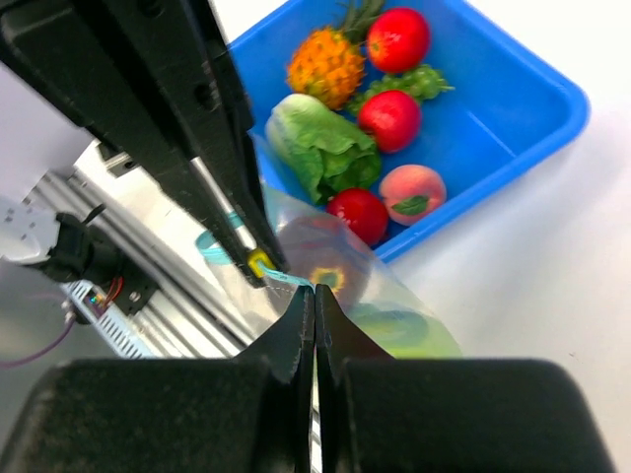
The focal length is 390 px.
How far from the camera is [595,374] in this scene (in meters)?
0.393

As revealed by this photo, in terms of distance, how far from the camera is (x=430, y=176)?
1.445 feet

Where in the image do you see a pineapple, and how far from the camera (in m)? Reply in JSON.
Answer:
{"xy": [327, 64], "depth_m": 0.513}

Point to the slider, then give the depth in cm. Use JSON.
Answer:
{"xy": [259, 262], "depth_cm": 16.8}

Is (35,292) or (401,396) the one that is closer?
(401,396)

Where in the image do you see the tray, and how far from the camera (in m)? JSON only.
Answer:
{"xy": [513, 99], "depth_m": 0.435}

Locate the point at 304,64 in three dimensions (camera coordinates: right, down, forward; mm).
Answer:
(-21, -237, 517)

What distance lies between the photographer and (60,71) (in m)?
0.115

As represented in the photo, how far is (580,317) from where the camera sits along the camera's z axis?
41.3cm

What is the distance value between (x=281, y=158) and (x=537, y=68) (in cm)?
31.0

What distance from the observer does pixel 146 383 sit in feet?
0.108

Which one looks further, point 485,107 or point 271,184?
point 485,107

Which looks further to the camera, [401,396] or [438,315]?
[438,315]

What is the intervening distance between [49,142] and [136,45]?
806mm

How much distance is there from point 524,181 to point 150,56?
47.0 centimetres

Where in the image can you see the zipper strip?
(291, 281)

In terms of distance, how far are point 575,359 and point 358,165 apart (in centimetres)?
33.2

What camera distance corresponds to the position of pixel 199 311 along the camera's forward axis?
0.565m

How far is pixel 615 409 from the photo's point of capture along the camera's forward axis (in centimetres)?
37.9

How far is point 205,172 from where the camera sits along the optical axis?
16.7 cm

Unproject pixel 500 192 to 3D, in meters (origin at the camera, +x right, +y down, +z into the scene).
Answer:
(0.227, -0.060, 0.482)
